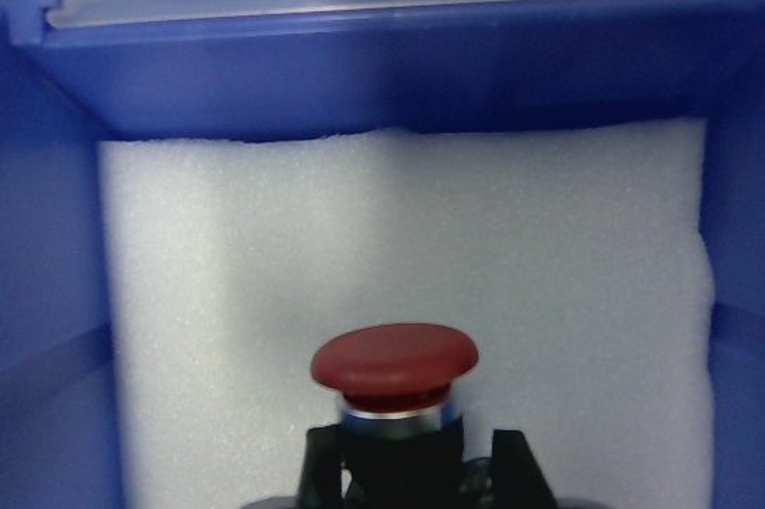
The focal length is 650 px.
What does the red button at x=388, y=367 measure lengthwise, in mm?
38
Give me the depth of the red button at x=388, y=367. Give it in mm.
148
